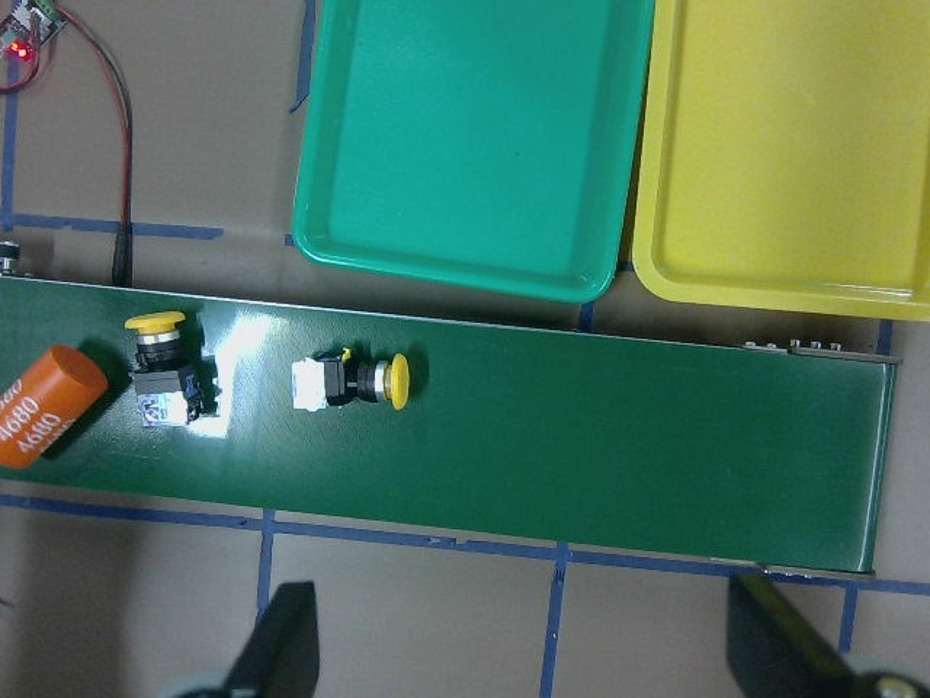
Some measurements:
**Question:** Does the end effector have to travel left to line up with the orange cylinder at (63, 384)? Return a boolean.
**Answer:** True

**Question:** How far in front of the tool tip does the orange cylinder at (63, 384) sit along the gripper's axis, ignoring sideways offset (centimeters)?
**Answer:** About 30.3 centimeters.

